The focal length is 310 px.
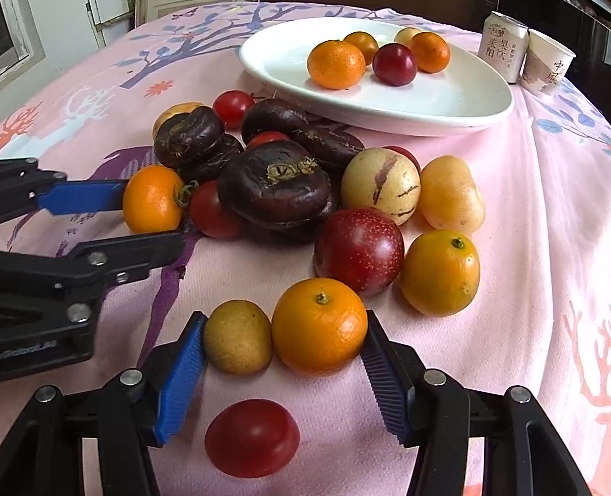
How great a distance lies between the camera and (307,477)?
9.0 cm

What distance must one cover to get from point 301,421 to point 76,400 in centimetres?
8.0

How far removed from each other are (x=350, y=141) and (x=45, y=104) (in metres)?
0.397

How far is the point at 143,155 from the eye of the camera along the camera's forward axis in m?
0.197

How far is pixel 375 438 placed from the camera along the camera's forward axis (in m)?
0.100

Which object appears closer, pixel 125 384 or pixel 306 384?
pixel 125 384

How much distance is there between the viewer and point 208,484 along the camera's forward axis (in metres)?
0.087

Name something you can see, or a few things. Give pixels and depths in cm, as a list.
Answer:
- mandarin (319, 326): 9.5 cm
- small yellow-brown fruit (238, 337): 10.2 cm

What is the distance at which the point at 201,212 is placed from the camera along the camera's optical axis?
140mm

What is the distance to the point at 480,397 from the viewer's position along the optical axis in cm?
7.1

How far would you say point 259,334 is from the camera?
106 mm

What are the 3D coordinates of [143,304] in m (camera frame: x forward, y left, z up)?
(0.133, 0.078, -0.028)

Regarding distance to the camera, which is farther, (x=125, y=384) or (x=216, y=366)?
(x=216, y=366)

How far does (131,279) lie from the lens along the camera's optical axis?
111mm

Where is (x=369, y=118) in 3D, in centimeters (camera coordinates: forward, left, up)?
(17.7, -4.0, 8.0)

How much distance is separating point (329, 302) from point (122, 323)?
101 mm

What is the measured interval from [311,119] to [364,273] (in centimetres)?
14.1

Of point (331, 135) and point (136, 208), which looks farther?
point (331, 135)
